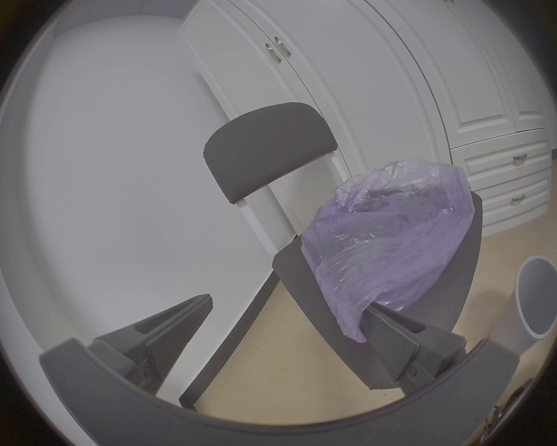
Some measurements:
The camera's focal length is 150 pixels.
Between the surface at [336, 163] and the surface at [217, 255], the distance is six hundred fifty-four millimetres.
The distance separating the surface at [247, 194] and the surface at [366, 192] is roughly two hundred eighty-six millimetres.
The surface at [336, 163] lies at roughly four hundred sixty-four millimetres from the camera.
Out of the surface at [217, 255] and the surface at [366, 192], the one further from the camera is the surface at [217, 255].
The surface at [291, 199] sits seven hundred sixty-one millimetres from the camera.
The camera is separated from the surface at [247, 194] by three hundred seventy-one millimetres.
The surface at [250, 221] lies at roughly three hundred ninety-two millimetres from the camera.
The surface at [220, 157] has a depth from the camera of three hundred thirty-six millimetres.
